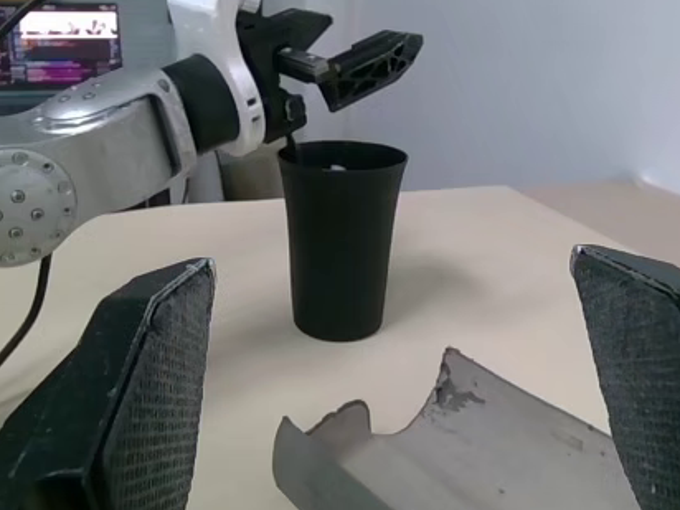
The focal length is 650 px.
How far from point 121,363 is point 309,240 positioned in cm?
32.3

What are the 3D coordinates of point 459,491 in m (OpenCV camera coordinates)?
(0.053, 0.104, 0.291)

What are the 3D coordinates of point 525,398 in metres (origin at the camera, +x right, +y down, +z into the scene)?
(0.086, 0.066, 0.304)

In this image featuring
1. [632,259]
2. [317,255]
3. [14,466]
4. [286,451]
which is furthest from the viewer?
[317,255]

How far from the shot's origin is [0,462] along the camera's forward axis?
59 millimetres

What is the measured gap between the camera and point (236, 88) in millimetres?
314

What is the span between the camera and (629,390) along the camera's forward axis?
8.5 cm

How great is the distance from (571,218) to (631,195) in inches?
5.19

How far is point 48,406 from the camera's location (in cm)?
6.3

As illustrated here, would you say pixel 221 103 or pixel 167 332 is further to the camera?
pixel 221 103

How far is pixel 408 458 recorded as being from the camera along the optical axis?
30.9cm

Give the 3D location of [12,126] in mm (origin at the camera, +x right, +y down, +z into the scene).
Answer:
(-143, -56, 279)

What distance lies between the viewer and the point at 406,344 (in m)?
0.416

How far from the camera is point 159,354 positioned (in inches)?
2.94

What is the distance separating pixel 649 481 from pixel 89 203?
10.45 inches

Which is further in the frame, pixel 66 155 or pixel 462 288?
pixel 462 288

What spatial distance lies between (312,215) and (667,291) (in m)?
0.309

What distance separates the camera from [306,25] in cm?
34.1

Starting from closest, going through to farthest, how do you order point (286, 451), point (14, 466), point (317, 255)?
point (14, 466) < point (286, 451) < point (317, 255)

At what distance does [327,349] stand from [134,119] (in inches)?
7.39

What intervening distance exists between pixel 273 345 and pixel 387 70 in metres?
0.181

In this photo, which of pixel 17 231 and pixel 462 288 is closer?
pixel 17 231

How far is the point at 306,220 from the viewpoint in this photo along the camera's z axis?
0.385 meters
